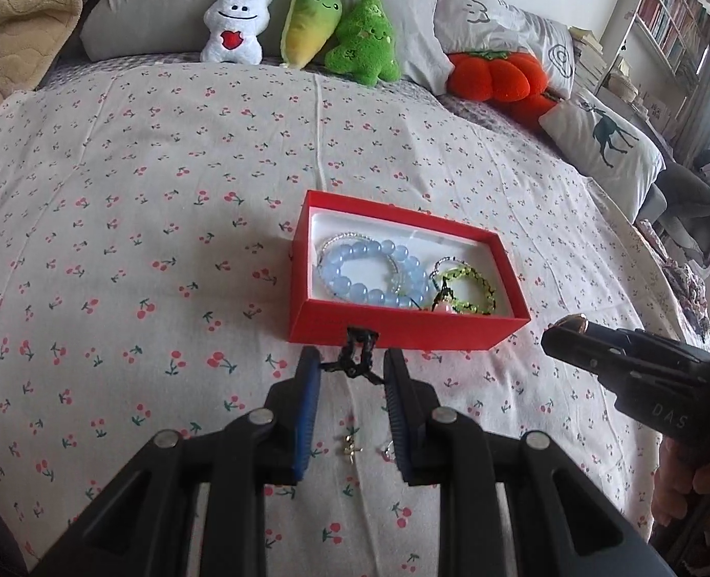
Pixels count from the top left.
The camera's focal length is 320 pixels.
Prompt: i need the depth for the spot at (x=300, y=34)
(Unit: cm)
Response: About 41.8 centimeters.

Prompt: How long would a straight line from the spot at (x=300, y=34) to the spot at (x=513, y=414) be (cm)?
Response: It comes to 63.2 centimeters.

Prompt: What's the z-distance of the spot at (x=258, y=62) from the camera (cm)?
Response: I'd say 44.2 centimeters.

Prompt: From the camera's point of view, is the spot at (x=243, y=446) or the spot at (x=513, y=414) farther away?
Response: the spot at (x=513, y=414)

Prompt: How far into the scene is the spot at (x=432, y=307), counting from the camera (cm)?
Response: Its depth is about 21.8 centimeters.

